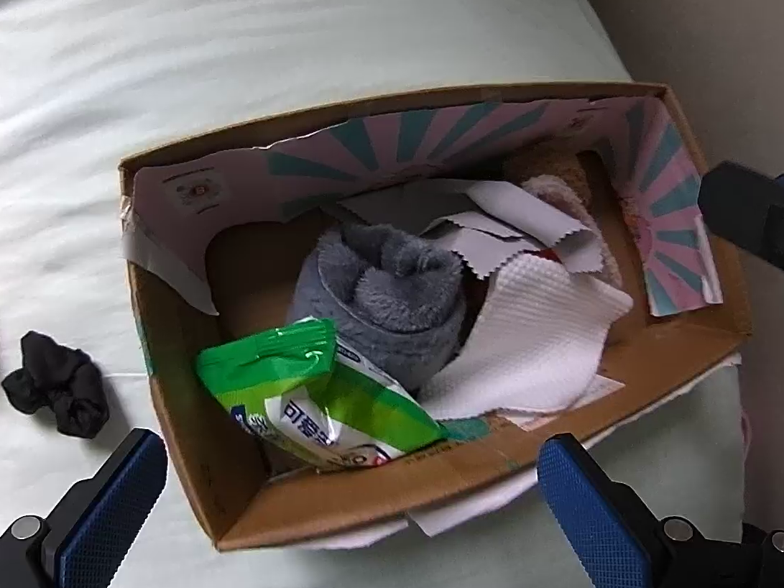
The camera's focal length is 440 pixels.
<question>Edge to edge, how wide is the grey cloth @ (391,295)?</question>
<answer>About 7.8cm.</answer>
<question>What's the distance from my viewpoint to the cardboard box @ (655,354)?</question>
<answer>The depth is 20.8cm.</answer>
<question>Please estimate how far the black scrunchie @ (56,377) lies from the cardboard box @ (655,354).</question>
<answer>Looks like 34.5cm.</answer>
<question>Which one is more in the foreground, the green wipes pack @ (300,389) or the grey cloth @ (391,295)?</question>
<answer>the green wipes pack</answer>
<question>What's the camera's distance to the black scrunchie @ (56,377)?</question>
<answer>Around 21.0cm.</answer>
